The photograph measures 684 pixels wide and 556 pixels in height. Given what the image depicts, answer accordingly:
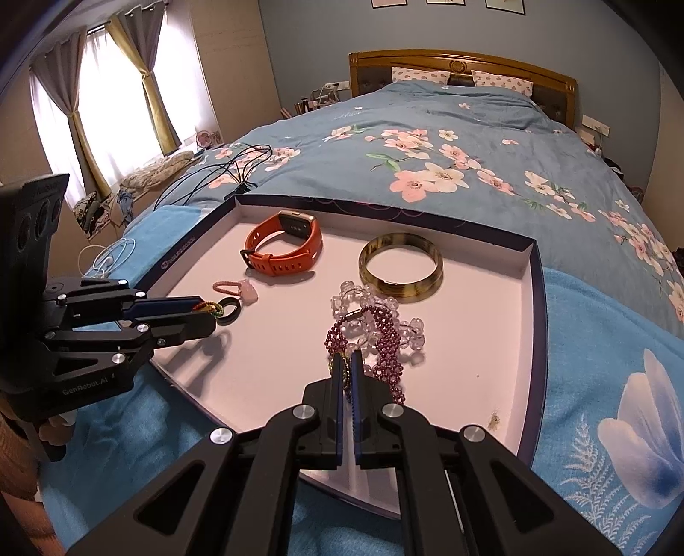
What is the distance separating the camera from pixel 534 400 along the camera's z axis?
0.093m

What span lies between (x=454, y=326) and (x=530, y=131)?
4.637 feet

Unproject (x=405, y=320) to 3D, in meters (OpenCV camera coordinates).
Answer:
(0.039, 0.015, 0.161)

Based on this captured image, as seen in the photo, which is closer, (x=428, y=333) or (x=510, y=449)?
(x=510, y=449)

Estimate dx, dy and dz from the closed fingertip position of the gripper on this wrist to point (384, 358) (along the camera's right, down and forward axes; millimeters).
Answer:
(21, -4, 6)

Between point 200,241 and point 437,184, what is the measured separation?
0.360 metres

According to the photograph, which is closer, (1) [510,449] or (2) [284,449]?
(2) [284,449]

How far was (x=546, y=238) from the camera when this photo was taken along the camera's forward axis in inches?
11.74

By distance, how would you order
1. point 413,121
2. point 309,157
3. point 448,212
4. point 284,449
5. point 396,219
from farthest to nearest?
point 413,121, point 309,157, point 448,212, point 396,219, point 284,449

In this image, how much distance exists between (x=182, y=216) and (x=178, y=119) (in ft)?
7.899

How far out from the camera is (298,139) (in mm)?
840

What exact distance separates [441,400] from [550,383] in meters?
0.073

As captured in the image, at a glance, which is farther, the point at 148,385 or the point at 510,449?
the point at 148,385

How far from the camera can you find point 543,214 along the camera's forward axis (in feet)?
1.141

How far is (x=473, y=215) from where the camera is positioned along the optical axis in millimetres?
339

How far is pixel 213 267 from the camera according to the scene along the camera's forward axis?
22.7 centimetres

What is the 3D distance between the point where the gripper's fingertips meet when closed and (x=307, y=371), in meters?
0.030

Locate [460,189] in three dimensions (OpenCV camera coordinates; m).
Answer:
(0.194, -0.178, 0.380)

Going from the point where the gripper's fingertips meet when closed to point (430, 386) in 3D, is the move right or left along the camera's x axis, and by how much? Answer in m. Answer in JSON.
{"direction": "right", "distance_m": 0.046}

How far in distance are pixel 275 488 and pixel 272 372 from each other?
0.347 feet

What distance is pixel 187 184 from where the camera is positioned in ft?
2.355

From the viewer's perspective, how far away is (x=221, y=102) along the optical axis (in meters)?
1.677

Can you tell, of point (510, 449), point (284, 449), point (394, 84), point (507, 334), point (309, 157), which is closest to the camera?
point (284, 449)

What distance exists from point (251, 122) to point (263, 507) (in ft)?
9.207

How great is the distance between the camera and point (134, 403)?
14.0cm

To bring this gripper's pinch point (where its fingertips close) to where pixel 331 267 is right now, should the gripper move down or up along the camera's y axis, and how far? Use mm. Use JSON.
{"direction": "up", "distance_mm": 58}

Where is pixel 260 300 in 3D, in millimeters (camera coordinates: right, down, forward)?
(-61, 3, 190)
